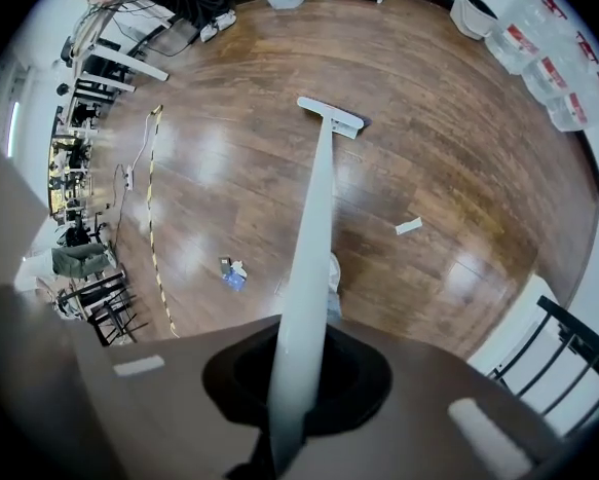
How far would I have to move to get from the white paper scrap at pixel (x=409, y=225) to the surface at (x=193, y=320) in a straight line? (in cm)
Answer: Around 147.5 centimetres.
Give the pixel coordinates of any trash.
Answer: (x=232, y=274)
